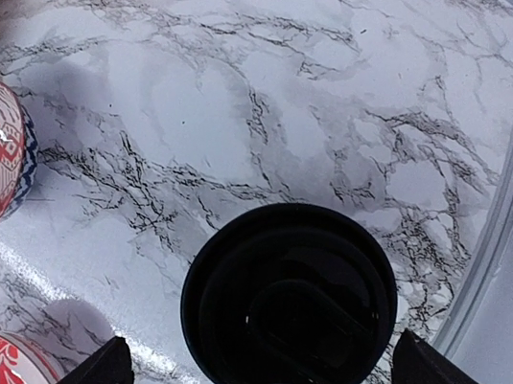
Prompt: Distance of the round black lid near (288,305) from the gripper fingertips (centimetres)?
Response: 2.5 centimetres

